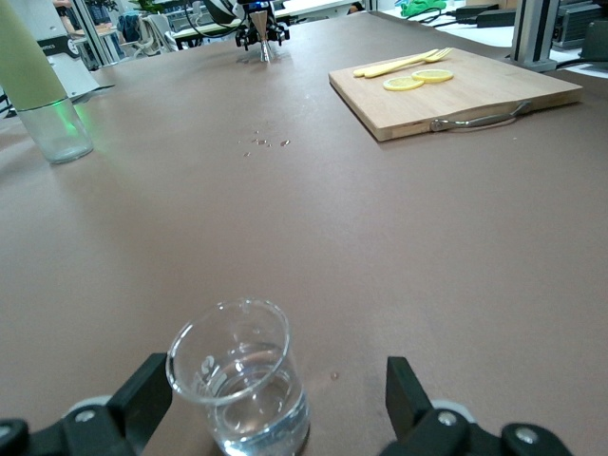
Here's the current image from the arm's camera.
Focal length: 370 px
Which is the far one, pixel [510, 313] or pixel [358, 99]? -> Pixel [358, 99], by depth.
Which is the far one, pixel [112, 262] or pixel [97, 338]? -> Pixel [112, 262], by depth.
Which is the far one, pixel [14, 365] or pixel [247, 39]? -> Pixel [247, 39], by depth.
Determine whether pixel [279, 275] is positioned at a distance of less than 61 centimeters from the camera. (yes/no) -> Yes.
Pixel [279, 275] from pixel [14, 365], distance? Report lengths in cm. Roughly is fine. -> ~17 centimeters
